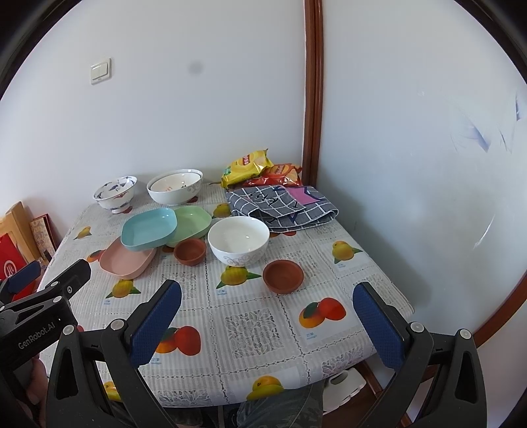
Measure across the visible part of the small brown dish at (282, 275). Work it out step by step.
Actual size ≈ 6.9 cm
Opposite edges: (266, 284), (300, 267)
Size in pixels = √((300 − 266)² + (284 − 267)²) = 38 px
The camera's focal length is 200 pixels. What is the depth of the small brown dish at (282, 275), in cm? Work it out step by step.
Depth = focal length × actual size ÷ size in pixels = 200 × 6.9 ÷ 38 = 36.3 cm
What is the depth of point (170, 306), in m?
0.092
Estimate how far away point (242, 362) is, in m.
0.243
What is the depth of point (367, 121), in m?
0.490
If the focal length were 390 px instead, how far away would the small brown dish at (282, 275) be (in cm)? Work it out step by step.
Depth = focal length × actual size ÷ size in pixels = 390 × 6.9 ÷ 38 = 70.8 cm
